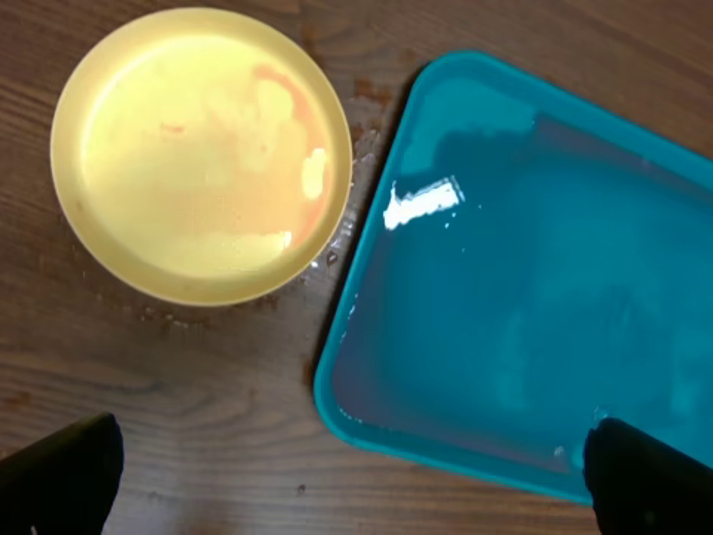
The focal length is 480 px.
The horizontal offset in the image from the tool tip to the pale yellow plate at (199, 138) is 10.3 cm to the left.
